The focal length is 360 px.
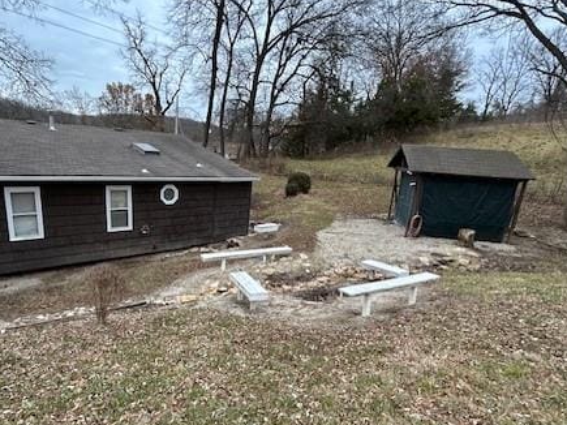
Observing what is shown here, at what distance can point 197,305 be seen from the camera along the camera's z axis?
5.97 meters

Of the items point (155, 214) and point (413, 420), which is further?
point (155, 214)

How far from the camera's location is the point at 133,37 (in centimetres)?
2535

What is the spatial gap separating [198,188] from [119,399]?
28.7 feet

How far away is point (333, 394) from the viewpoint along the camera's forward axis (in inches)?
128

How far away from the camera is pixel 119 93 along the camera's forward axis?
34727 millimetres

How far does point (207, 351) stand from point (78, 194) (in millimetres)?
6973

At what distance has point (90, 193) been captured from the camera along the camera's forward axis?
9.16 meters

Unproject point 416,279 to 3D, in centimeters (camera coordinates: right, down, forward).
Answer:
(220, 116, 613)

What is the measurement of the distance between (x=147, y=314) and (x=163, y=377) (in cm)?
215

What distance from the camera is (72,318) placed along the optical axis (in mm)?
5489

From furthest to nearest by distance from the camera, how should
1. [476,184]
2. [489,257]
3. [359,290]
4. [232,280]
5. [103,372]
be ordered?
[476,184], [489,257], [232,280], [359,290], [103,372]

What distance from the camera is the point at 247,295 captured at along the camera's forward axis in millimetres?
5504

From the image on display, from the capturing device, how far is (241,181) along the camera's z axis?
12558 mm

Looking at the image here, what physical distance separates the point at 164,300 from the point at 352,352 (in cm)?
381

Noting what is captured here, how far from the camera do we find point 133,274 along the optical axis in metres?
8.47

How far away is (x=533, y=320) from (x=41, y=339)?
6.66m

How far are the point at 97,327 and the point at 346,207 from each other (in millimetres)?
13300

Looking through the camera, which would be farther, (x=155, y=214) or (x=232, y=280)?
(x=155, y=214)

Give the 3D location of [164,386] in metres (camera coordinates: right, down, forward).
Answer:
(-1.20, 1.76, 3.32)

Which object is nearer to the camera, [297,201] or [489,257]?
[489,257]

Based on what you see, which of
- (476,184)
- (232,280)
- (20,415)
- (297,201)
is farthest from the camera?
(297,201)

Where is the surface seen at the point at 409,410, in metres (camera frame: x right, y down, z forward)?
(1.07, 1.70, 3.01)
